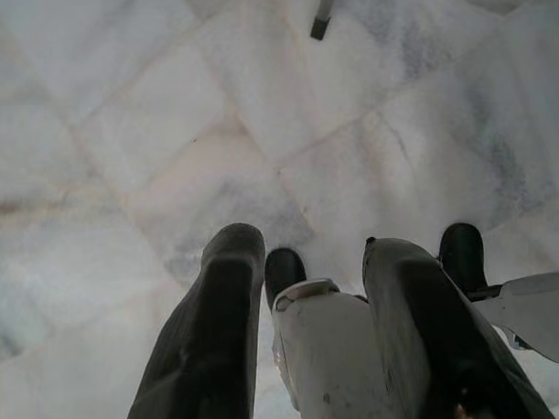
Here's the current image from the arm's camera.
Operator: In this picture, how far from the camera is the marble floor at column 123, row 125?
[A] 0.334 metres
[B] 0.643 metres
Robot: B
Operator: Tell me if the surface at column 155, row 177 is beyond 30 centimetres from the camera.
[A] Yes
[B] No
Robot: A
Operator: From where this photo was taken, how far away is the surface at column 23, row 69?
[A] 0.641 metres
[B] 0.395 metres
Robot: A
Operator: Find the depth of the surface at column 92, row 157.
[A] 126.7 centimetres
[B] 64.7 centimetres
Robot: B
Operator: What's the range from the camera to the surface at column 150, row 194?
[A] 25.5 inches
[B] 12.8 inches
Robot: A
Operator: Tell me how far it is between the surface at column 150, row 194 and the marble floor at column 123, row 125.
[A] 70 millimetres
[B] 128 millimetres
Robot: B
